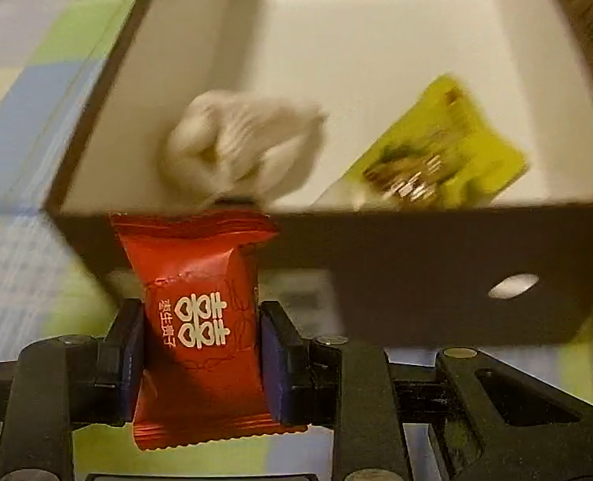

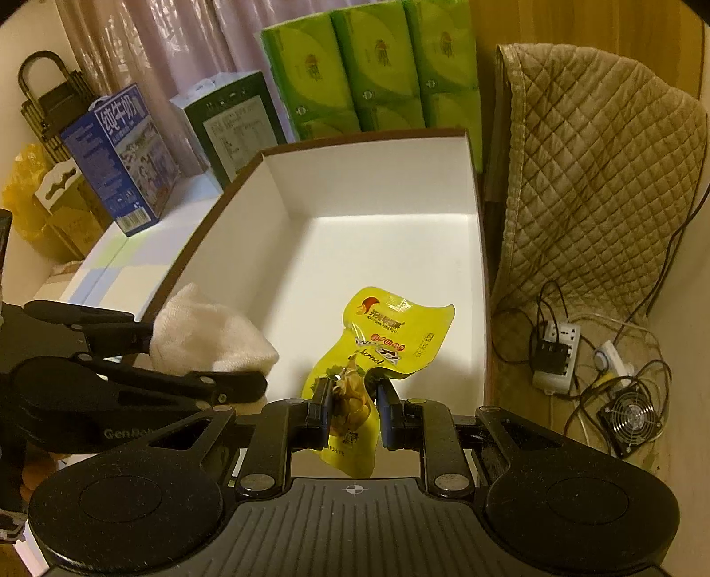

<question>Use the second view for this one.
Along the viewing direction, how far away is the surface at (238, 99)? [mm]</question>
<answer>388 mm</answer>
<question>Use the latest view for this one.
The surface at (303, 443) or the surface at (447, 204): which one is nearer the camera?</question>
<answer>the surface at (303, 443)</answer>
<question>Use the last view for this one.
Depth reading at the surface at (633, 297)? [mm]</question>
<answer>528 mm</answer>
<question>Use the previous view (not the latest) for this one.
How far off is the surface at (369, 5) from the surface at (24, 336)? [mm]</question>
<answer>378 mm</answer>
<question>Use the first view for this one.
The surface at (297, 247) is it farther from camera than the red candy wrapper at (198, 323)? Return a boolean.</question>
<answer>true</answer>
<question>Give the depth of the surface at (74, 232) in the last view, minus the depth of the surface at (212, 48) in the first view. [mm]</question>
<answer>575 mm</answer>
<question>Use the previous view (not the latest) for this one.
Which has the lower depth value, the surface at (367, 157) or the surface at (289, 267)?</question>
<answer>the surface at (289, 267)</answer>
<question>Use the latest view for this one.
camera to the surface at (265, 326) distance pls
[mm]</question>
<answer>336 mm</answer>
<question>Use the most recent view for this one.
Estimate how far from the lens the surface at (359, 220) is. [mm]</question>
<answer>419 mm</answer>
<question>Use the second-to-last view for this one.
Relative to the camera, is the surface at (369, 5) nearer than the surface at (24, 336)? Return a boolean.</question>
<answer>false</answer>
